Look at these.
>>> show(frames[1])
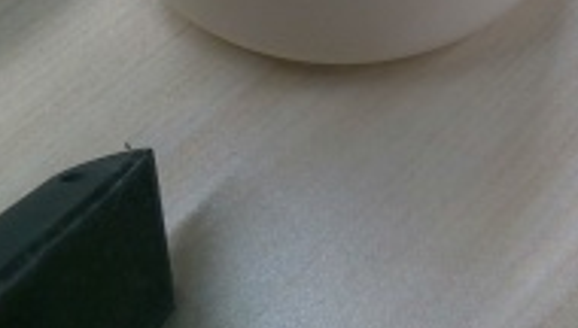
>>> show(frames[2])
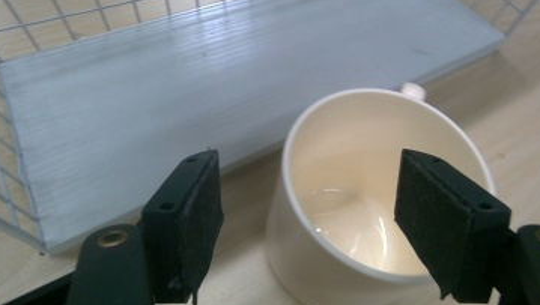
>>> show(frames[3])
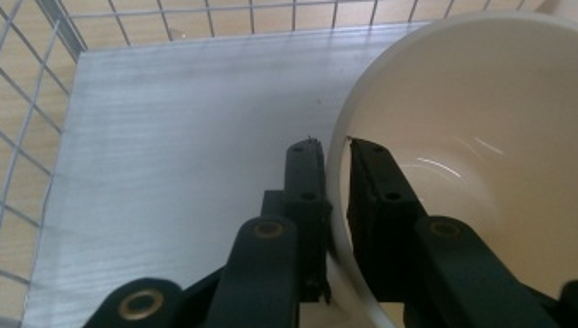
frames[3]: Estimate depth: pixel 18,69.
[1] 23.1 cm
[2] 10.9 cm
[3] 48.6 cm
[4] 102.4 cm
[1]
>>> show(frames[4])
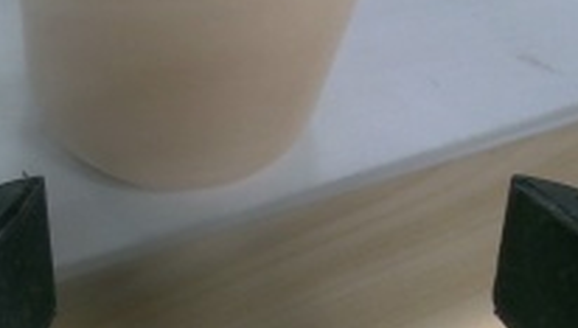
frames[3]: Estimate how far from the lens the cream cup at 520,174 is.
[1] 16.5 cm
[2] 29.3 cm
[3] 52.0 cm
[1]
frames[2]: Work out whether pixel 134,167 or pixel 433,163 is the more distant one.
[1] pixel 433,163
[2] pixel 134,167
[2]
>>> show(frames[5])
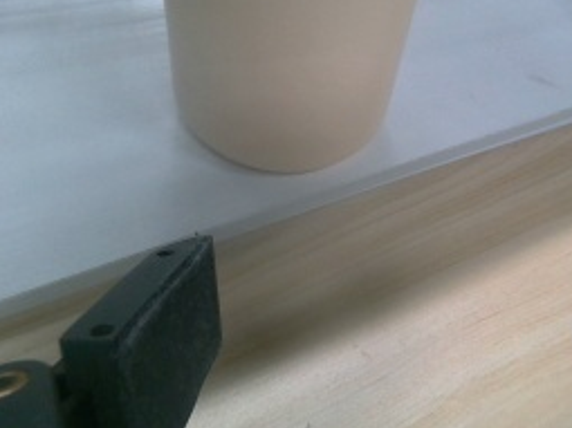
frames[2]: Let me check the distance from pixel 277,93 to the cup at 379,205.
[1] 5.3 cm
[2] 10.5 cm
[2]
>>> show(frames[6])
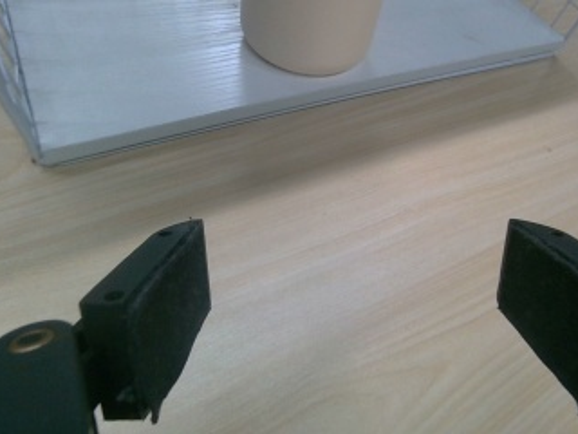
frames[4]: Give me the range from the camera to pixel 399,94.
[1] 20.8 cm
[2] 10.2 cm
[1]
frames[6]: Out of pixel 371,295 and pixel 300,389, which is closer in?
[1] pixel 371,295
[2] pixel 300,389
[2]
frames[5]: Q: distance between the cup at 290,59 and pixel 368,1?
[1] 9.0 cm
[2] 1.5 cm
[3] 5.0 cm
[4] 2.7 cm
[4]
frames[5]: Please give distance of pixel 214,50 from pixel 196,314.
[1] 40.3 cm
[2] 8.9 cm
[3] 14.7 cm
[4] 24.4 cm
[2]
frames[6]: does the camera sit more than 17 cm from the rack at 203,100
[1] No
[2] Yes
[2]
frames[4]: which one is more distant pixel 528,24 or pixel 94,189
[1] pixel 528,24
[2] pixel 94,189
[1]
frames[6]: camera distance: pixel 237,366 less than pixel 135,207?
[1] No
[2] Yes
[2]
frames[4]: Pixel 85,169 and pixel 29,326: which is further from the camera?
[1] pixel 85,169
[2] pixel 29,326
[1]
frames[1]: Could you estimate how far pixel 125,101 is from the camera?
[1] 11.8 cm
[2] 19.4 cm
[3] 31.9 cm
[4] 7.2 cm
[1]
